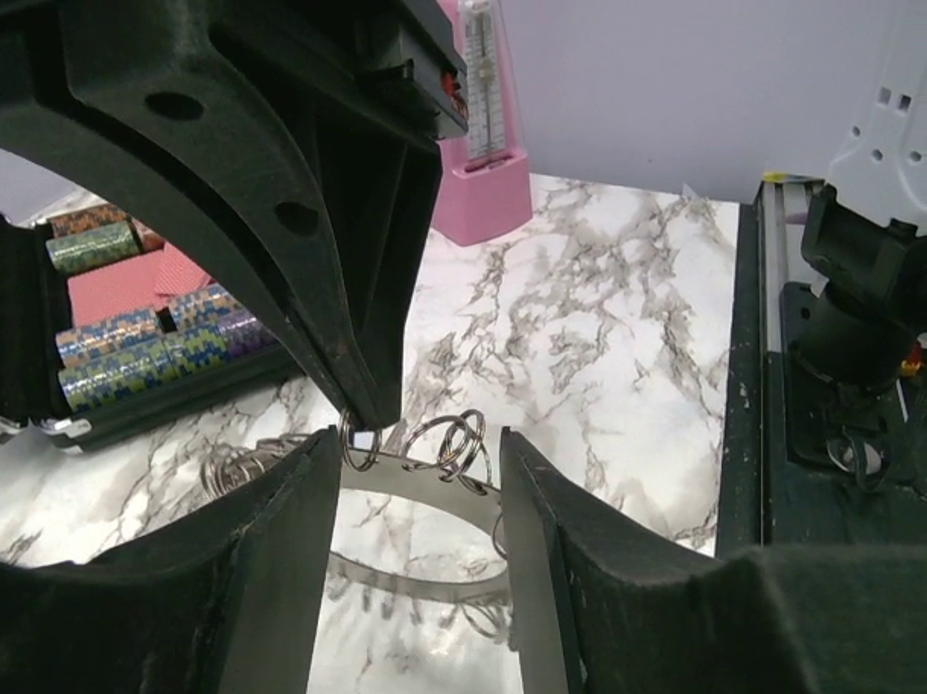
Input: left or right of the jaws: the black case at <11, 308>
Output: Left
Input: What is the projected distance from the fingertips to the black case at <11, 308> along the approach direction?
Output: Approx. 24.2 centimetres
